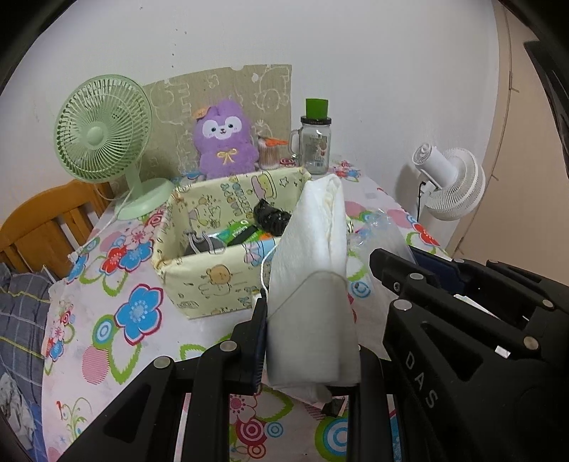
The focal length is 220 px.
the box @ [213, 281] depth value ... 18.7 cm
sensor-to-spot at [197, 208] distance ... 29.6 cm
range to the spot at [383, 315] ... 23.7 cm
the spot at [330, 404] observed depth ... 16.1 cm
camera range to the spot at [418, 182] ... 79.6 cm
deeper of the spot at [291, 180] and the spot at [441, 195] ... The spot at [441, 195]
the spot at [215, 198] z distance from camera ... 29.5 cm
